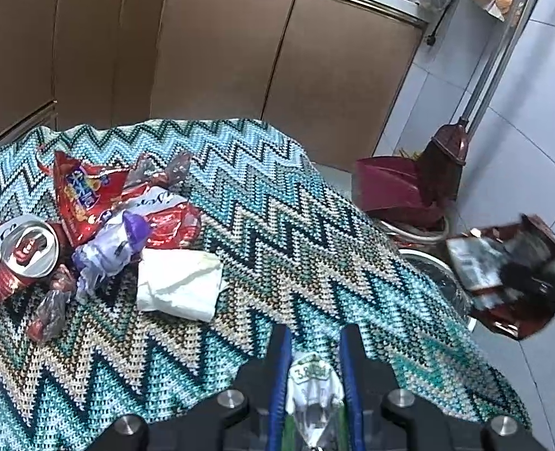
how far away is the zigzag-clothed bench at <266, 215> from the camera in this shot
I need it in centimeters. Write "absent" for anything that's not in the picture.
I'd say 37 centimetres.
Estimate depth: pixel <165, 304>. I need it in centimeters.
It's roughly 23 centimetres from the lens.
